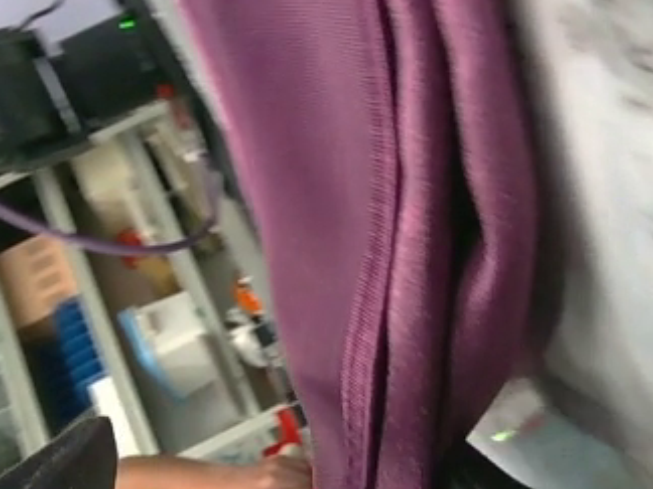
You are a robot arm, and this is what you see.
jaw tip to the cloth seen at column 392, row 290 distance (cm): 5.8
